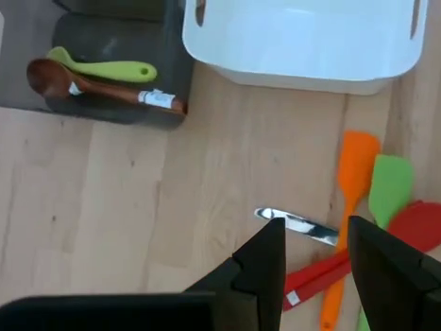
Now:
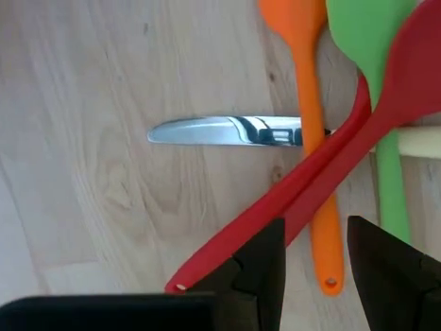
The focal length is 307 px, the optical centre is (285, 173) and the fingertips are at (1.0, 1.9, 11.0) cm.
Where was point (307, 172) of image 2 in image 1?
[335, 262]
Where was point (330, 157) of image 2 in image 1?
[348, 258]
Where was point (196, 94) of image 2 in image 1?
[288, 199]
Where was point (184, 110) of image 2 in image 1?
[279, 205]
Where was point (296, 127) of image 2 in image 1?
[334, 235]
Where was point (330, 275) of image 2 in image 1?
[328, 321]
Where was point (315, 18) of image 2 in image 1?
[363, 190]
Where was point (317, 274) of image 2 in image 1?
[320, 320]
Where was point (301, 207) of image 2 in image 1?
[323, 280]
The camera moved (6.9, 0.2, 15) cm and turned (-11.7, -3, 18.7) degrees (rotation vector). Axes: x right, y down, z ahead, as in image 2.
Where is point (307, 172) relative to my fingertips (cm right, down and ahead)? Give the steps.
Match in image 1: (335, 262)
Lens distortion: small
Without the rotation = (335, 262) rotated by (11.7, 3, -18.7) degrees = (365, 176)
Shift in x = 365 - 307 = 58 px
Pixels from centre = 365 - 285 = 80 px
Depth = (focal length * move right - pixels from centre * move ahead) / shift = (307 * 6.9 - 80 * 15) / 58 = (2118.3 - 1200) / 58 = 918.3 / 58 = 15.8 cm
Right of the camera = (x - centre x) * depth / focal length = (307 - 285) * 15.8 / 307 = 1.1 cm
Down from the camera = (y - centre y) * depth / focal length = (172 - 173) * 15.8 / 307 = -0.1 cm
Offset = (right, down, depth) - fingertips = (1.1, -0.1, 15.8) - (1.0, 1.9, 11.0) = (0.1, -2.0, 4.8) cm
Between the fingers? no
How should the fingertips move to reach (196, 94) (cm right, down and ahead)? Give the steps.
Match in image 1: (288, 199)
Lens distortion: small
Without the rotation = (288, 199) rotated by (11.7, 3, -18.7) degrees = (302, 132)
Shift in x = 302 - 196 = 106 px
Pixels from centre = 302 - 285 = 17 px
Depth = (focal length * move right - pixels from centre * move ahead) / shift = (307 * 6.9 - 17 * 15) / 106 = (2118.3 - 255) / 106 = 1863.3 / 106 = 17.6 cm
Right of the camera = (x - centre x) * depth / focal length = (196 - 285) * 17.6 / 307 = -5.1 cm
Down from the camera = (y - centre y) * depth / focal length = (94 - 173) * 17.6 / 307 = -4.5 cm
Offset = (right, down, depth) - fingertips = (-5.1, -4.5, 17.6) - (1.0, 1.9, 11.0) = (-6.1, -6.4, 6.6) cm
Between the fingers? no
